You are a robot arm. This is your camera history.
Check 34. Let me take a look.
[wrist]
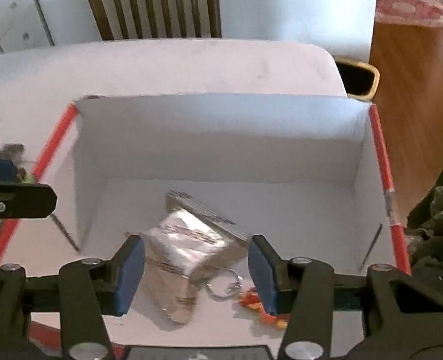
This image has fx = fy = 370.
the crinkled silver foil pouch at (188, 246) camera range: 0.303 m
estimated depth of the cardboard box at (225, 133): 0.340 m
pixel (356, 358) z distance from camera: 0.055 m
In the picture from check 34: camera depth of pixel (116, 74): 0.548 m
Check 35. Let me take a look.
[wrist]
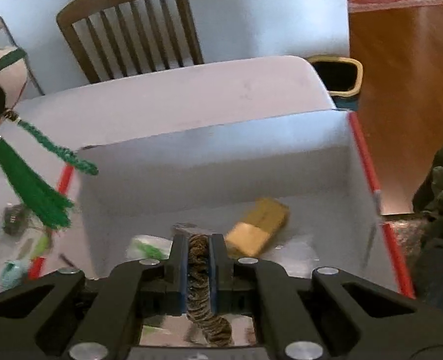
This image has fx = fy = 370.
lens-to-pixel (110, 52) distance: 1.212 m
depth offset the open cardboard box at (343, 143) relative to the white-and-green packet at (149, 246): 0.058 m
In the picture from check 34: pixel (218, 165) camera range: 0.373 m
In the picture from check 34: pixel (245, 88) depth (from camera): 0.493 m
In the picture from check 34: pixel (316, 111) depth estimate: 0.307 m
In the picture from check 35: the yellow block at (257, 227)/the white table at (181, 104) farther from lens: The white table
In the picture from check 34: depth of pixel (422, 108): 1.567 m
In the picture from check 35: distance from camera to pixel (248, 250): 0.313 m
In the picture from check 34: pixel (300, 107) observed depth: 0.308 m
